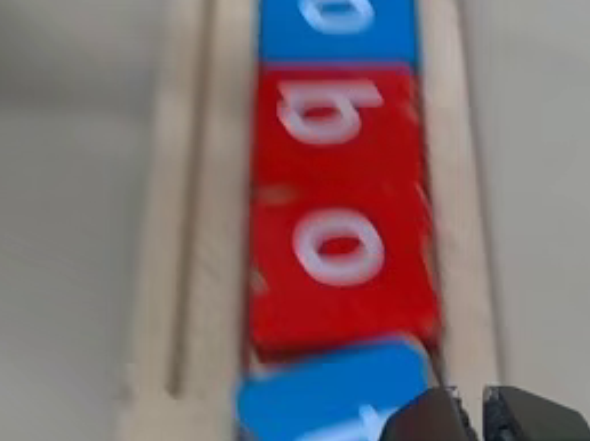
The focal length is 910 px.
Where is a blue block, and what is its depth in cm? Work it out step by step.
Position in the image: (328, 12)
Edge pixels: (261, 13), (415, 13)
Apparent span = 415 - 261 = 154 px
Actual span: about 3.1 cm
Depth = focal length * actual span / apparent span = 910 * 3.1 / 154 = 18.3 cm
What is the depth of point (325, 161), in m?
0.16
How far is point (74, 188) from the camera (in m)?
0.18
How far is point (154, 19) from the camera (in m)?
0.20
